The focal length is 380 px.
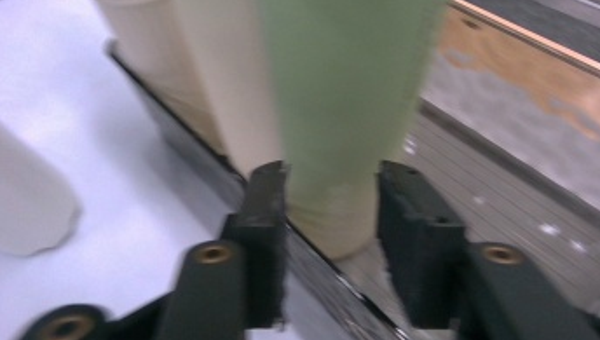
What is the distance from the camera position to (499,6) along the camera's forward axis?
4.234 ft

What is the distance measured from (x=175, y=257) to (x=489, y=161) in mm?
196

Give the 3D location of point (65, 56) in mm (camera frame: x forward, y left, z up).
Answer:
(316, 197, 95)

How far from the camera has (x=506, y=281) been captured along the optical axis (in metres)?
0.062

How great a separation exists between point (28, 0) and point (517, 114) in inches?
16.98

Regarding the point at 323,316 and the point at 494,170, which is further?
the point at 494,170

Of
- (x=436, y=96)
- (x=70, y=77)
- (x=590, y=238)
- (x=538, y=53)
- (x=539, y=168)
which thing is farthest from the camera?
(x=70, y=77)

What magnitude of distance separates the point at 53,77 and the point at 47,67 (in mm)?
16

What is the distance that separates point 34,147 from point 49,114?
3.0 cm

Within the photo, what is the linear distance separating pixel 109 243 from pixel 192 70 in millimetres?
116

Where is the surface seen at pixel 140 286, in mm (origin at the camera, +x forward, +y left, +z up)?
(207, 87, -64)

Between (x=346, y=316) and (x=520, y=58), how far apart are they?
0.154 meters

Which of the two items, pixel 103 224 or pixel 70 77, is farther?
pixel 70 77

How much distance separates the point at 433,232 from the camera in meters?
0.072

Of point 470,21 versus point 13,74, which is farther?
point 13,74

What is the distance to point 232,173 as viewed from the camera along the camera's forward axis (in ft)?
0.491

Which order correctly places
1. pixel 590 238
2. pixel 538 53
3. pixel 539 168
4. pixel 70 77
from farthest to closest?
1. pixel 70 77
2. pixel 539 168
3. pixel 590 238
4. pixel 538 53

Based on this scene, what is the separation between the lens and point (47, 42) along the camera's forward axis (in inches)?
12.88

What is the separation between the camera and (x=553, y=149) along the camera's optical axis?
209 millimetres

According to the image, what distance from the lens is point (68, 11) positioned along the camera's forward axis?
349mm

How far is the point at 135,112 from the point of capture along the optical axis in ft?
0.906

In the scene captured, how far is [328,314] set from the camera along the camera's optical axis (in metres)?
0.192

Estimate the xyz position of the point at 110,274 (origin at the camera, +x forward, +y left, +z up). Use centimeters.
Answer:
(21.2, 10.6, -5.9)
